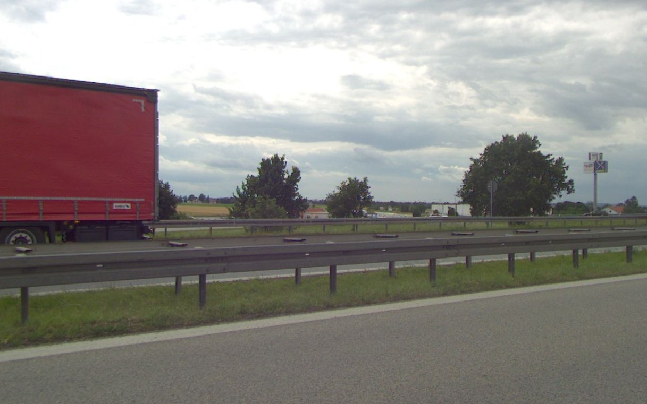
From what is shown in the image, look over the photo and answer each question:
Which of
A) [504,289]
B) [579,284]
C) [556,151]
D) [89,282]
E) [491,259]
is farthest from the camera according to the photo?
[556,151]

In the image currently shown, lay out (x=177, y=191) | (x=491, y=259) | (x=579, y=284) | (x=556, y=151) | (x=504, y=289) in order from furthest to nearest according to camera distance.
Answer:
(x=556, y=151)
(x=177, y=191)
(x=491, y=259)
(x=579, y=284)
(x=504, y=289)

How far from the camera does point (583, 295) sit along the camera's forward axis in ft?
24.3

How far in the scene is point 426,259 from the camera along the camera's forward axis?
1078 centimetres

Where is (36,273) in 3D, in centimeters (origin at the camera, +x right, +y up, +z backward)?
(-291, -70, -512)

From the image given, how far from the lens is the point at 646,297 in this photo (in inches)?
298

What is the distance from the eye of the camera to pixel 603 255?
11627 mm

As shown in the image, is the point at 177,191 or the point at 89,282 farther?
the point at 177,191

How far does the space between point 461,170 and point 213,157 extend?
51.3 metres

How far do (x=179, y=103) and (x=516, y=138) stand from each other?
2055 inches

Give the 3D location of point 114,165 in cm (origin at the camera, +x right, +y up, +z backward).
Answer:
(-491, 82, -1190)

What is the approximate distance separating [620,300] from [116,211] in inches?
392

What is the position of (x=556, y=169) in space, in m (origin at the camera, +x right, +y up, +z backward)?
(24.92, 3.48, -58.42)

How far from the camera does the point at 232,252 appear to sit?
6403mm

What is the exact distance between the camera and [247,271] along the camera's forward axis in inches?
343

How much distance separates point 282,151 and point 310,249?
5108 cm

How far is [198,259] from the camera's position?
6.07m

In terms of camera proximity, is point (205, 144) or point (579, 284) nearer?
point (579, 284)

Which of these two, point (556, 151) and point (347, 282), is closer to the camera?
point (347, 282)

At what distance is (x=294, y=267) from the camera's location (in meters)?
8.43

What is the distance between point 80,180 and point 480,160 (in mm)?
55789

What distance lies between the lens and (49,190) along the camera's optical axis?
11091mm

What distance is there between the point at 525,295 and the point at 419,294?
4.62ft
